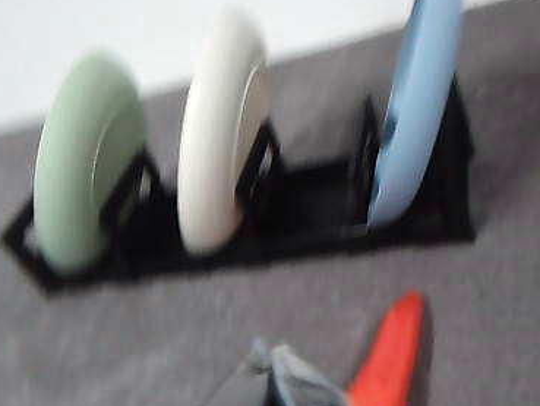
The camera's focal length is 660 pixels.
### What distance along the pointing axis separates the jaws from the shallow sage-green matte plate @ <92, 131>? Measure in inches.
14.8 inches

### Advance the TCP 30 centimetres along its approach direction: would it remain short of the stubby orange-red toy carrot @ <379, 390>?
No

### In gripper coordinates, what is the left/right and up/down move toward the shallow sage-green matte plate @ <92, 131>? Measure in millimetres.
133 millimetres left; 34 millimetres down

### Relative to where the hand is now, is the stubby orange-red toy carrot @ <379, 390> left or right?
Right

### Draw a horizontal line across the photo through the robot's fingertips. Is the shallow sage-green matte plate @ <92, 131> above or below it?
Above

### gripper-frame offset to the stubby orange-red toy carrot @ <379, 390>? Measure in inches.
2.4 inches right; 5.7 inches down; 7.9 inches forward

